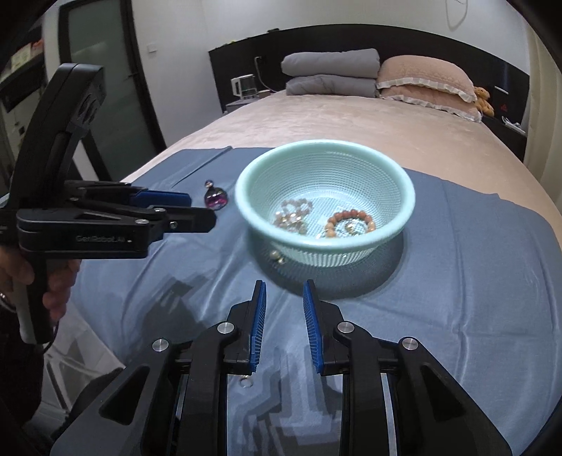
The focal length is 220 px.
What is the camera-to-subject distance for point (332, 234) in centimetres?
26.1

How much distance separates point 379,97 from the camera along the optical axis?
3.365 feet

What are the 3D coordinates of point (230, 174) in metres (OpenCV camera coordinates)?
(-0.105, -0.124, 0.433)

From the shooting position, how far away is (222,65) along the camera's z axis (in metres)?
1.65

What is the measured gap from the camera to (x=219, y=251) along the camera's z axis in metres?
0.27

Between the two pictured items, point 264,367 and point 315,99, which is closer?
point 264,367

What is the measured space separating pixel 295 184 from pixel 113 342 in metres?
0.36

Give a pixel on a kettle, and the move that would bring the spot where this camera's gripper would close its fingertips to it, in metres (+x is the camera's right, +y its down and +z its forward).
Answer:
[244, 88], offset (-0.302, -1.265, 1.380)

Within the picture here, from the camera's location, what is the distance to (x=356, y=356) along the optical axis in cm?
6.1

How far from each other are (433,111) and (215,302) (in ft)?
4.17

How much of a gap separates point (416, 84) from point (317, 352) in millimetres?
1429

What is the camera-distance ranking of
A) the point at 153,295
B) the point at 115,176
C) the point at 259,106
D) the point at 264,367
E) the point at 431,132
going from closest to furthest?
the point at 264,367, the point at 153,295, the point at 431,132, the point at 259,106, the point at 115,176

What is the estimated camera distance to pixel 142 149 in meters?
1.45

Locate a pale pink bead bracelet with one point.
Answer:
(293, 214)

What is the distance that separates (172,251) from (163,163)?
0.44 m

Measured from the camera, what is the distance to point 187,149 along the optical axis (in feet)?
2.09

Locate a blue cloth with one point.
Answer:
(474, 281)

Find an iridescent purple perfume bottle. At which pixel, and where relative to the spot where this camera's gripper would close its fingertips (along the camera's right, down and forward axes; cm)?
[215, 197], offset (-10.9, -9.6, 21.7)

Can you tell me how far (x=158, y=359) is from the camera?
0.184 ft

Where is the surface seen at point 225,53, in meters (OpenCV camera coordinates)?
(-0.548, -1.796, 1.547)

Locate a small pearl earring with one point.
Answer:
[276, 257]

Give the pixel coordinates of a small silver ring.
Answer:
(246, 382)

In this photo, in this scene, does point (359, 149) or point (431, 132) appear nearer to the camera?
point (359, 149)
